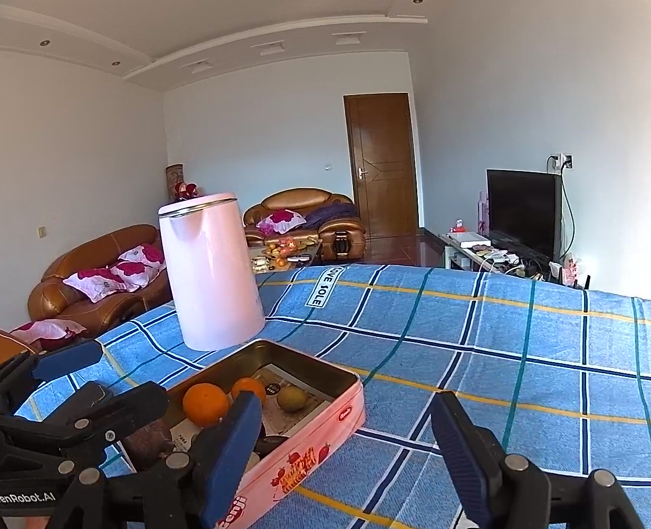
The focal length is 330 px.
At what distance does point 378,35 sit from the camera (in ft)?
10.755

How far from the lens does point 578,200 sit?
48.16 inches

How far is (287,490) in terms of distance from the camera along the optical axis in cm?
19.7

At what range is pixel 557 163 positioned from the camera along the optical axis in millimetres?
1317

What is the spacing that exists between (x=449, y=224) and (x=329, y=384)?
3.356m

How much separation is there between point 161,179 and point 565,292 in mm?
4580

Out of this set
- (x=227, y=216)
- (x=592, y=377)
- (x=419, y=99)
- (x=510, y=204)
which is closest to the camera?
(x=592, y=377)

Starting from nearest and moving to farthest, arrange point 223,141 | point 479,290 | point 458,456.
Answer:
point 458,456
point 479,290
point 223,141

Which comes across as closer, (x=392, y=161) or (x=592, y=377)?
(x=592, y=377)

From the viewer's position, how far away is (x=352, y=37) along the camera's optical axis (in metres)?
3.311

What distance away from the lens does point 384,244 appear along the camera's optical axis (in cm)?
411.7

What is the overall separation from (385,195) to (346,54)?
2.126m

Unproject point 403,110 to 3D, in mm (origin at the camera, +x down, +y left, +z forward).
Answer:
(-2157, -1024, 4040)

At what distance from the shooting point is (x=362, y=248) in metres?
3.393

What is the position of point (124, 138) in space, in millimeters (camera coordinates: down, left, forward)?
(-1627, 2434, 3196)

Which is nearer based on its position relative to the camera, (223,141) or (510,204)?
(510,204)

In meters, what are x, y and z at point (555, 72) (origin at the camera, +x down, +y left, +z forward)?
(-1.072, -1.153, 1.154)

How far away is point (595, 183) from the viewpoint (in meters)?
1.078

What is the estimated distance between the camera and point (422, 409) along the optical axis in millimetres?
270

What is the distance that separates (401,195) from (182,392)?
4.372m

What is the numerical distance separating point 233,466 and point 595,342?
0.401 metres

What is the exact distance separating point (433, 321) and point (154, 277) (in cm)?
259.8

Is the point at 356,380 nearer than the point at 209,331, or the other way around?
the point at 356,380
